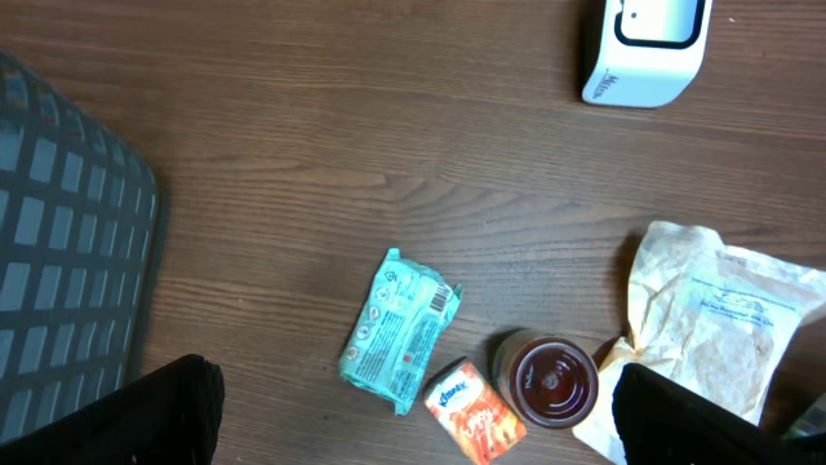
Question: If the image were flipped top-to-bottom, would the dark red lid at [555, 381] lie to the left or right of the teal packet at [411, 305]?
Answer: right

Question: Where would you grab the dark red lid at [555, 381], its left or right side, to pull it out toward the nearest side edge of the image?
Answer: right

